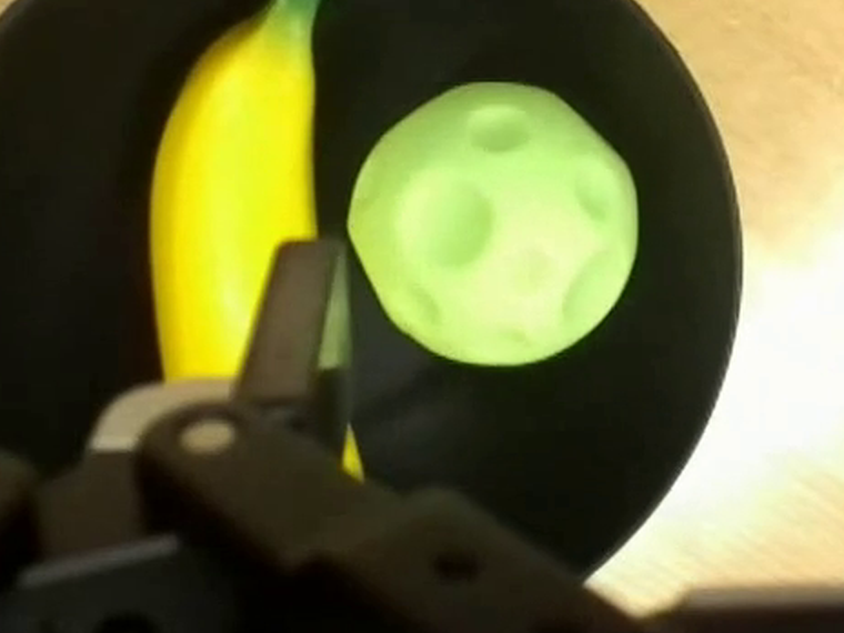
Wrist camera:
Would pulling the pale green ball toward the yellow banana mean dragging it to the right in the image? no
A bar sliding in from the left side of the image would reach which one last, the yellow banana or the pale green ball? the pale green ball
